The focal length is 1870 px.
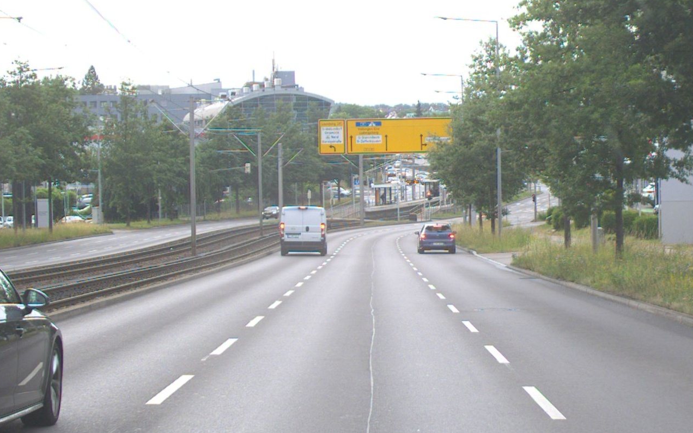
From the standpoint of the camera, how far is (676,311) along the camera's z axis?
30.6m

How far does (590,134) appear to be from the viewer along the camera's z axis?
54858mm

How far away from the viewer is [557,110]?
4894cm

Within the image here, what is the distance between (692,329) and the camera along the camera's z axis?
26704mm

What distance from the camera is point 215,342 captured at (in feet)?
77.9
